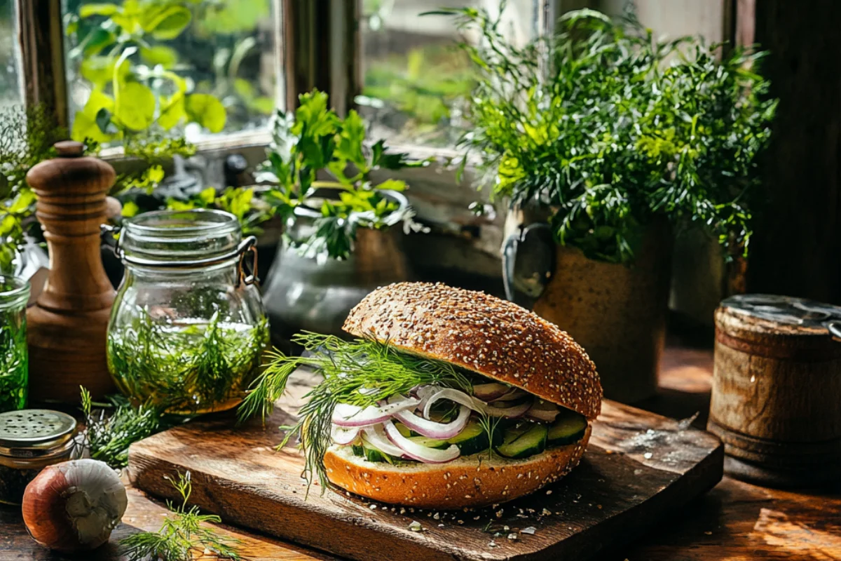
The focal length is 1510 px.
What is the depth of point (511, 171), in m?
0.82
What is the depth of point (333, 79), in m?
1.03
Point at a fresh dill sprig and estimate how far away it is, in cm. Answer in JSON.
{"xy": [343, 384], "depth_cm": 69.8}
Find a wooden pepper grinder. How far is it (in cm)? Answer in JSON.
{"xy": [71, 279], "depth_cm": 81.5}
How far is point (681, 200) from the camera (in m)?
0.78
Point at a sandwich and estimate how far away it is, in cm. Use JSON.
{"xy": [440, 399], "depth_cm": 70.1}
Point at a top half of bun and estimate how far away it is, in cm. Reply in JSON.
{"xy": [480, 341], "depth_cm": 69.1}
